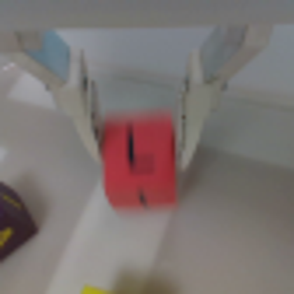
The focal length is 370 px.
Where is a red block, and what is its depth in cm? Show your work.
Position in the image: (138, 155)
Opposite edges: (138, 117), (138, 204)
Apparent size = 204 - 117 = 87 px
Physical size: about 4.6 cm
Distance = focal length * physical size / apparent size = 370 * 4.6 / 87 = 19.6 cm
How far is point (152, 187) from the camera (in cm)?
19.6
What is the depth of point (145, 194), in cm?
19.4
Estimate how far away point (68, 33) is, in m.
0.28
